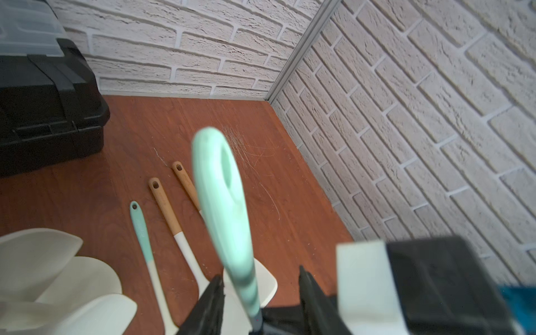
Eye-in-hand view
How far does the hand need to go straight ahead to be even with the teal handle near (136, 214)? Approximately 22.2 centimeters
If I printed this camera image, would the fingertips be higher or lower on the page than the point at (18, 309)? Higher
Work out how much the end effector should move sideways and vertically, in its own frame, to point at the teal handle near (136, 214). Left by 24.0 centimeters, then down by 13.8 centimeters
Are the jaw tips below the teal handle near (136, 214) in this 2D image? Yes
